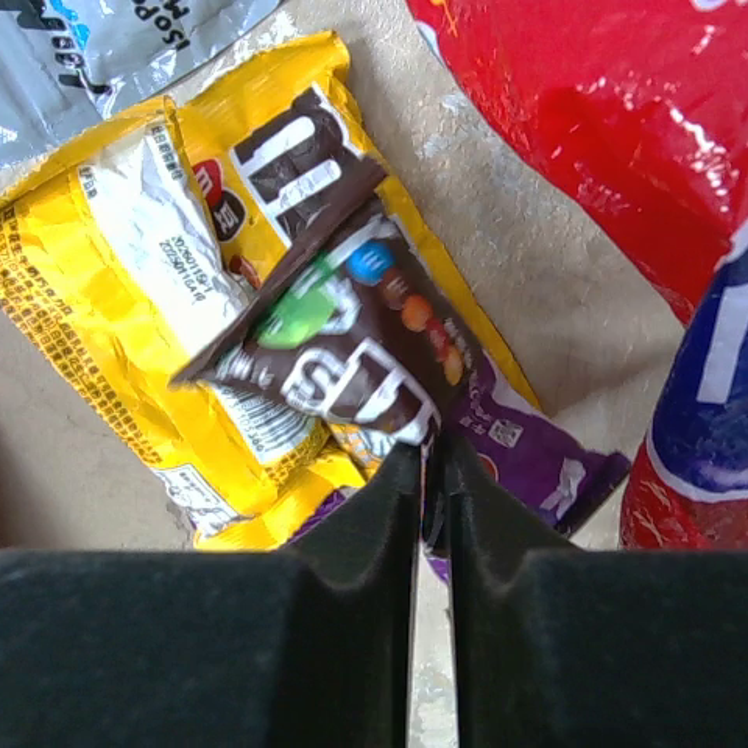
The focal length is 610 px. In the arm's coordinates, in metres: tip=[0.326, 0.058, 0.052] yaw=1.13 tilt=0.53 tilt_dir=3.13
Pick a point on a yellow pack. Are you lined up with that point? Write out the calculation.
Yellow pack: at (95, 253)
Spot straight below the gripper: (465, 381)
Gap right in the picture ≈ -0.070 m
Gap up in the picture ≈ 0.048 m
Picture right, in the arm's axes = (cos(yaw), sin(yaw)) = (cos(1.13), sin(1.13)) = (0.427, 0.904)
Picture up, in the arm's axes = (-sin(yaw), cos(yaw)) = (-0.904, 0.427)
Move = gap right * picture right + gap up * picture up = -0.070 * (0.427, 0.904) + 0.048 * (-0.904, 0.427) = (-0.073, -0.043) m
New position = tip + move = (0.326, 0.058) + (-0.073, -0.043) = (0.253, 0.015) m
Length of the move = sqrt((-0.073)^2 + (-0.043)^2) = 0.085 m
Lined up (within 0.02 m)? 0.085 >= 0.02, so no
